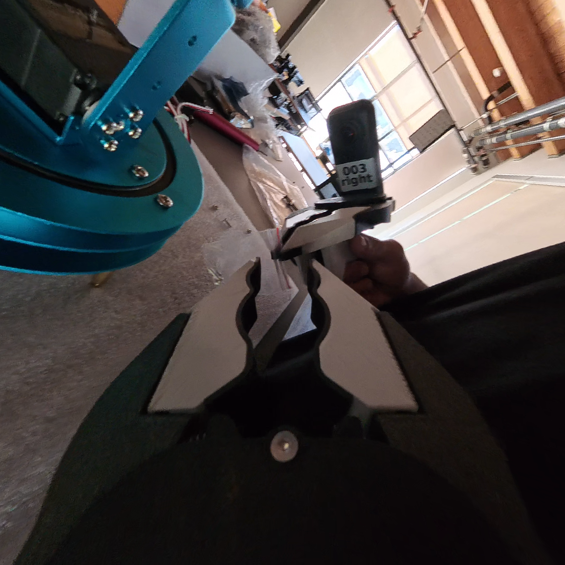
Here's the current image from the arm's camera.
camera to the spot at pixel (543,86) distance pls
~3.151 m
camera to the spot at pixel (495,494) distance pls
~0.047 m
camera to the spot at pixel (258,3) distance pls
~3.238 m
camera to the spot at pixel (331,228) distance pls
~0.170 m
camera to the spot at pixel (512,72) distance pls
~3.271 m
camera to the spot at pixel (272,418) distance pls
~0.182 m
